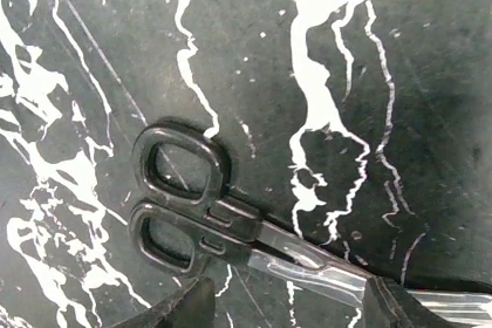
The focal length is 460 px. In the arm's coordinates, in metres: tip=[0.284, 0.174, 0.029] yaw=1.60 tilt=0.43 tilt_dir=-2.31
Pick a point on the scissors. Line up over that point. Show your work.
Scissors: at (308, 274)
Spot straight below the gripper: (302, 259)
Gap right in the picture: about 0.003 m
Gap up in the picture: about -0.006 m
Picture right, in the arm's axes = (cos(yaw), sin(yaw)) = (cos(1.60), sin(1.60)) = (-0.029, 1.000)
Picture up, in the arm's axes = (-sin(yaw), cos(yaw)) = (-1.000, -0.029)
Move = gap right * picture right + gap up * picture up = 0.003 * (-0.029, 1.000) + (-0.006) * (-1.000, -0.029) = (0.006, 0.003) m
Target = tip + move = (0.284, 0.174) + (0.006, 0.003) = (0.290, 0.177) m
Distance to move = sqrt(0.006^2 + 0.003^2) = 0.007 m
Already lined up (within 0.02 m)? 0.007 < 0.02, so yes
